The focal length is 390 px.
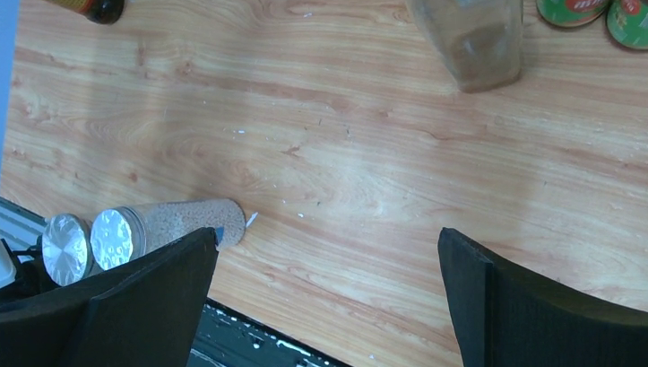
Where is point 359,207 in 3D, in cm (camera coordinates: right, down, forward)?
(3.7, 2.5, 39.4)

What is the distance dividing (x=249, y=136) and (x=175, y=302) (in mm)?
358

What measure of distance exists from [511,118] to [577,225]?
0.341ft

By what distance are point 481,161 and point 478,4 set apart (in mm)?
180

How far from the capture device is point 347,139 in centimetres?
40.0

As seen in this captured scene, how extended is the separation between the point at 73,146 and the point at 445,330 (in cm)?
60.1

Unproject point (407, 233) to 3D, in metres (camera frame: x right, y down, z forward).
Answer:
(0.081, 0.049, 0.372)

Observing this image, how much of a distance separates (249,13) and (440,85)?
0.806ft

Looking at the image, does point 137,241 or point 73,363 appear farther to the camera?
point 137,241

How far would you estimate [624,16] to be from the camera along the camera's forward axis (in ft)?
0.813

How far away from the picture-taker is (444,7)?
18.6cm

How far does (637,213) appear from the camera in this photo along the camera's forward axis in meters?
0.287

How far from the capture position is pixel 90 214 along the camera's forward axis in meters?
0.596

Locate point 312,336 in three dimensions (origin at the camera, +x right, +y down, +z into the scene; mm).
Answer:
(-12, 167, 421)

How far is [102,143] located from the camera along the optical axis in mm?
582

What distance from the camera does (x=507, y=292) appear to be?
8.6 centimetres

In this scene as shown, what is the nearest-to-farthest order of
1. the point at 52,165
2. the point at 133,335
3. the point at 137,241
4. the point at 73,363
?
the point at 73,363, the point at 133,335, the point at 137,241, the point at 52,165

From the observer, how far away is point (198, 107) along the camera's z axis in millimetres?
494

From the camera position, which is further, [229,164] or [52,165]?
[52,165]

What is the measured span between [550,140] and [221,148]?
0.355 metres

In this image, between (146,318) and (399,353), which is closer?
(146,318)

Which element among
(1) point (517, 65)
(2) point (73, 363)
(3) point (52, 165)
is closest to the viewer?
(2) point (73, 363)

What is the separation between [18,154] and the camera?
2.247 feet
